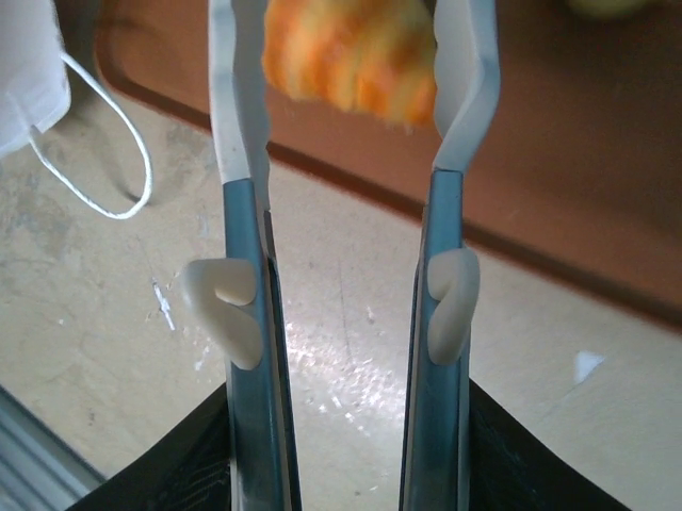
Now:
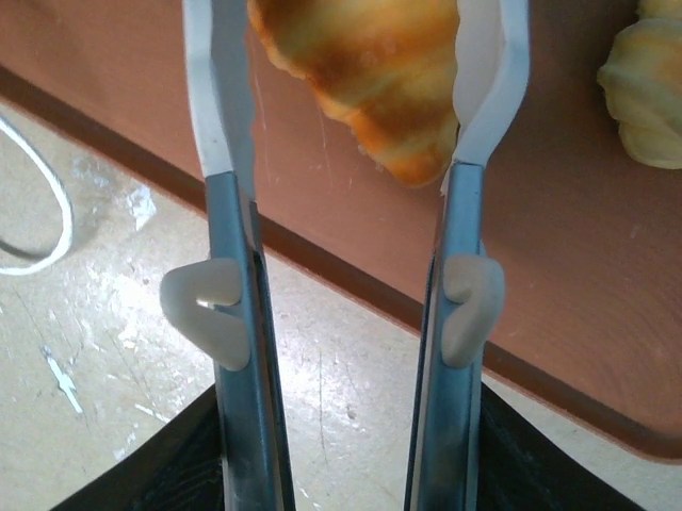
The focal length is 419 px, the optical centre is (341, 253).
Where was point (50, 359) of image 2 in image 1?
[156, 287]
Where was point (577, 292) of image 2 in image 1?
[567, 164]
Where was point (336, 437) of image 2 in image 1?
[359, 342]
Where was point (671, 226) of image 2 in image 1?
[660, 75]
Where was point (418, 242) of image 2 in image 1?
[406, 143]
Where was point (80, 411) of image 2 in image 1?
[173, 329]
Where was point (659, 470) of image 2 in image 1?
out of view
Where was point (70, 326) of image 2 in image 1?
[167, 259]
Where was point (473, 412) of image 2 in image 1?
on the gripper
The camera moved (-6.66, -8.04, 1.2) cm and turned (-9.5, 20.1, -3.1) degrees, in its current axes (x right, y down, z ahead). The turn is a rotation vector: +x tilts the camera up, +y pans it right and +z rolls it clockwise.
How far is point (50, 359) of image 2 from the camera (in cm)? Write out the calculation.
In image 1: (156, 287)
Lens distortion: small
Corrected for the turn = (156, 287) rotated by (9.5, -20.1, 3.1) degrees = (-64, 199)
Parallax in y = 199 - 359 = -160 px
Pixels from centre = 199 - 253 = -54 px
Depth = (focal length × move down - pixels from centre × move ahead) / parallax = (419 × (-8.04) - (-54) × 1.2) / (-160) = (-3368.76 - (-64.8)) / (-160) = -3303.96 / (-160) = 20.6 cm
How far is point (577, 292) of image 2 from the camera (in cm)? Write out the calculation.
In image 1: (567, 164)
Lens distortion: small
Corrected for the turn = (567, 164) rotated by (9.5, -20.1, 3.1) degrees = (413, 111)
Parallax in y = 111 - 292 = -181 px
Pixels from centre = 111 - 253 = -142 px
Depth = (focal length × move down - pixels from centre × move ahead) / parallax = (419 × (-8.04) - (-142) × 1.2) / (-181) = (-3368.76 - (-170.4)) / (-181) = -3198.36 / (-181) = 17.7 cm
